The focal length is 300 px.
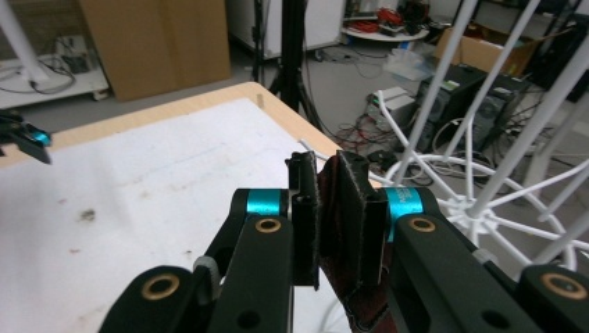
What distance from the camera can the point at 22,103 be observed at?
166.7 cm

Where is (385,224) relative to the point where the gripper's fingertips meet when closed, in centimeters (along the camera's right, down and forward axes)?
(1.6, 0.9, -3.1)

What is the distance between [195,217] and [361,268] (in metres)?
0.363

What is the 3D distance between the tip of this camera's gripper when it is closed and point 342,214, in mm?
18

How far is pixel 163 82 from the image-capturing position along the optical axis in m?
1.951

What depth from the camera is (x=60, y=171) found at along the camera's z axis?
46.5 cm

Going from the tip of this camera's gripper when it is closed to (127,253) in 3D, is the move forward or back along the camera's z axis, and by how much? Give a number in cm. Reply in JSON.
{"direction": "forward", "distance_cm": 25.2}

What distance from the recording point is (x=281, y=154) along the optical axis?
51.9cm

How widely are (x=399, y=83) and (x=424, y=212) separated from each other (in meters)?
2.427

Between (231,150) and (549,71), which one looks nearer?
(231,150)

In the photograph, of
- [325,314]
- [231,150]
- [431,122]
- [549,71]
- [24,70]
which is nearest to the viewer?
[325,314]

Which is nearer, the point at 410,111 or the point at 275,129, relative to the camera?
the point at 275,129

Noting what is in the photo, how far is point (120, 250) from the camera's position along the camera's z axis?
1.205 feet

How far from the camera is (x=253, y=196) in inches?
3.44

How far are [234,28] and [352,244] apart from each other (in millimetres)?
2627

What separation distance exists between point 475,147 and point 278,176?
4.863ft

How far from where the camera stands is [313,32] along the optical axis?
7.777ft

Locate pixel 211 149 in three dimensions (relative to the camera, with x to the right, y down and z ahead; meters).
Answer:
(-0.143, -0.029, 0.524)

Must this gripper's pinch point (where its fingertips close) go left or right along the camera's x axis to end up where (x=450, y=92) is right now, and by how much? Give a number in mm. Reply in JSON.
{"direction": "right", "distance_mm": 710}

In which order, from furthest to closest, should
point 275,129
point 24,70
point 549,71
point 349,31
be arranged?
point 349,31 > point 549,71 > point 24,70 > point 275,129

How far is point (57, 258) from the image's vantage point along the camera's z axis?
13.99 inches

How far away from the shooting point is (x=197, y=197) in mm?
437

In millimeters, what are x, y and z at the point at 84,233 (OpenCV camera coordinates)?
(-269, 87, 383)

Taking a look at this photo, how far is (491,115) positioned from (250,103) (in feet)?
4.362

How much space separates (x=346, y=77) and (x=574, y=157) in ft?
4.831

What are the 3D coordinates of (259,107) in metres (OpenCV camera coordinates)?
(-0.079, -0.130, 0.671)
